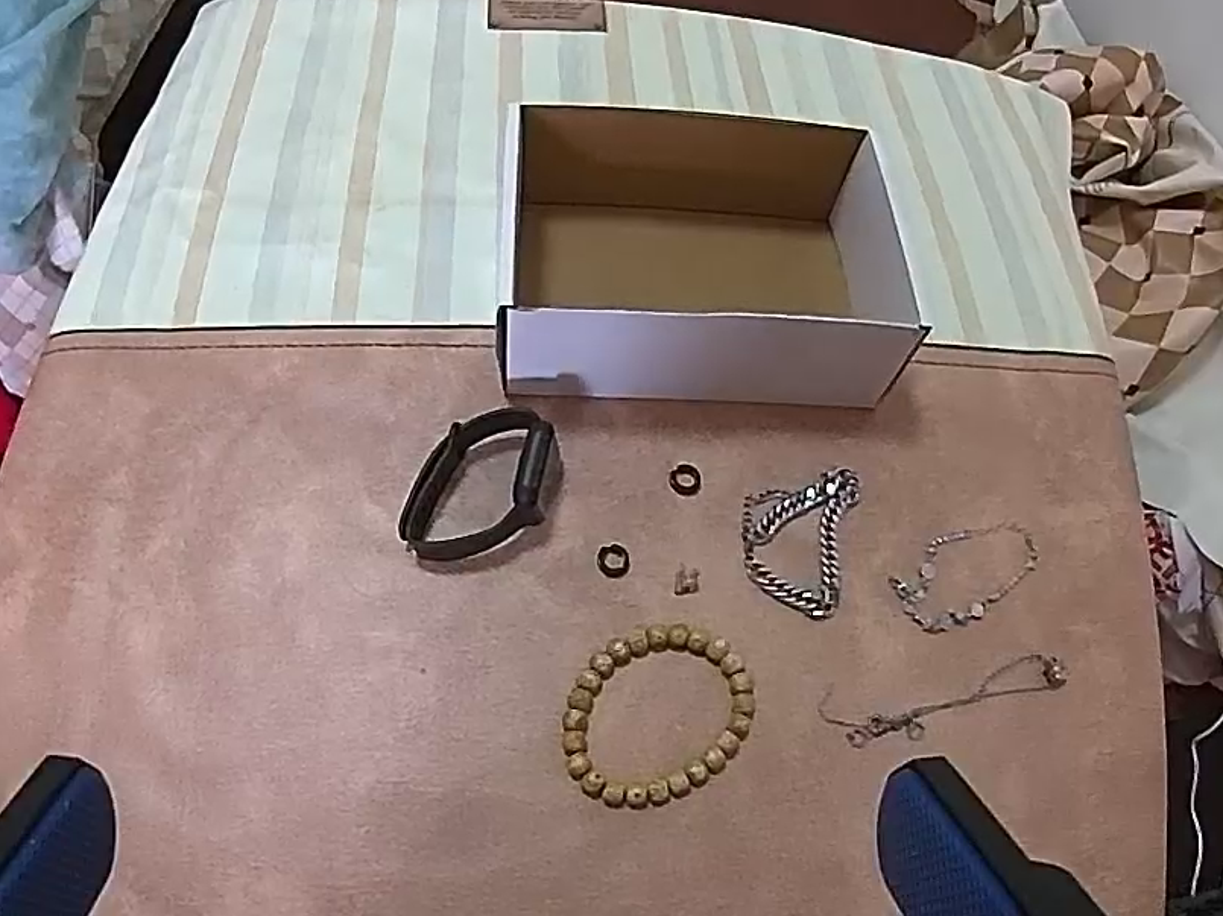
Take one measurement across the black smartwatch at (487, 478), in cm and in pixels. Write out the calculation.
True span: about 7.4 cm
Edge pixels: (398, 524), (555, 445)
Span in the image = sqrt((555 - 398)^2 + (524 - 445)^2) = 176 px
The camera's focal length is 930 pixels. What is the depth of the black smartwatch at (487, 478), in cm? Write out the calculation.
Distance from the camera = focal length * true span / span in the image = 930 * 7.4 / 176 = 39.1 cm
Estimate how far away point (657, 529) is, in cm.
39.7
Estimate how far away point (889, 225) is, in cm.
38.8
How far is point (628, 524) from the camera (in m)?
0.398
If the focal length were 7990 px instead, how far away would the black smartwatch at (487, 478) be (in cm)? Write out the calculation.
Distance from the camera = focal length * true span / span in the image = 7990 * 7.4 / 176 = 335.9 cm
